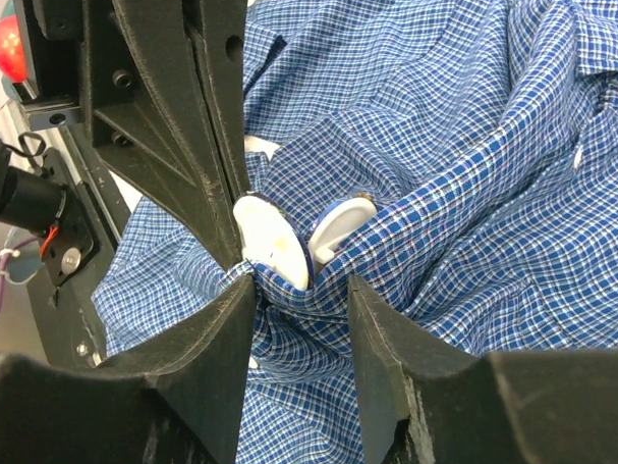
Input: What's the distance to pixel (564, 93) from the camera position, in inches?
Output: That's 8.0 inches.
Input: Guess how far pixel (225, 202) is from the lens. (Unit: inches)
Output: The camera is 5.8 inches from pixel (225, 202).
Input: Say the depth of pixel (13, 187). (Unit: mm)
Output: It's roughly 422 millimetres from the lens.
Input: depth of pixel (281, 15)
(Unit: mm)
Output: Somewhere near 374 millimetres.
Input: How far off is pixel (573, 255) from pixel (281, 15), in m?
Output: It's about 0.318 metres.
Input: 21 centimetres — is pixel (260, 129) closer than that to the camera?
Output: No.
